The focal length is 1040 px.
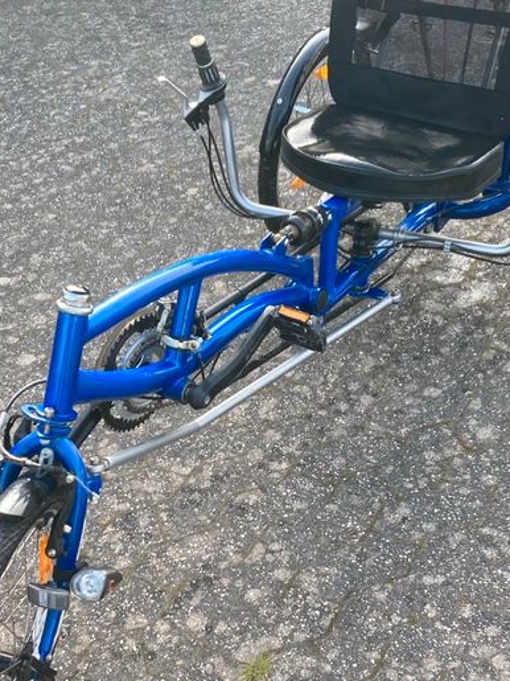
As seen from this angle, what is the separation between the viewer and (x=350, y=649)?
2.64 m

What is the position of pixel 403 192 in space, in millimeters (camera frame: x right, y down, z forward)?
(419, -416, 2968)

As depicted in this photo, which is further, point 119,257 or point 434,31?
point 119,257

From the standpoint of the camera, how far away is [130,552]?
9.68ft

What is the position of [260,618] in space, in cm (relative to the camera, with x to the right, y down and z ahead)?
(2, 74, 274)

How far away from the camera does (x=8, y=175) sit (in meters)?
4.91

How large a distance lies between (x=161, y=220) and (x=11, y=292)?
74 cm

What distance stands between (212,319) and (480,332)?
3.94 ft

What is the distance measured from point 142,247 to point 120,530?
5.15 ft

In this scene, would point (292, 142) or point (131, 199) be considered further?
point (131, 199)

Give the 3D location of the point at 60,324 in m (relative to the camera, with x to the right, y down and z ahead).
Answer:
(-0.40, -0.03, 2.15)

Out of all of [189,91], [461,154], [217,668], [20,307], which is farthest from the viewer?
[189,91]

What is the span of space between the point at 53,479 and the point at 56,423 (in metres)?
0.12

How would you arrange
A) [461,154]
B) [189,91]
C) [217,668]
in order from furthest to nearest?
[189,91]
[461,154]
[217,668]

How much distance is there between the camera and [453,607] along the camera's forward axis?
2.72m

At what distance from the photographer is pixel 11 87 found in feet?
18.7

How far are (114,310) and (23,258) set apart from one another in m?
2.11

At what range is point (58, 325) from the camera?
2157 mm

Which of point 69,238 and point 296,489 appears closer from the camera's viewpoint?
point 296,489

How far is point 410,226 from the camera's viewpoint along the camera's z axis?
3400 millimetres

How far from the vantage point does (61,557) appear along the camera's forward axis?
228 centimetres

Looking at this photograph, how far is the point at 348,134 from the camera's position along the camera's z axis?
3.25 metres

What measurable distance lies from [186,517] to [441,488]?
2.50 feet
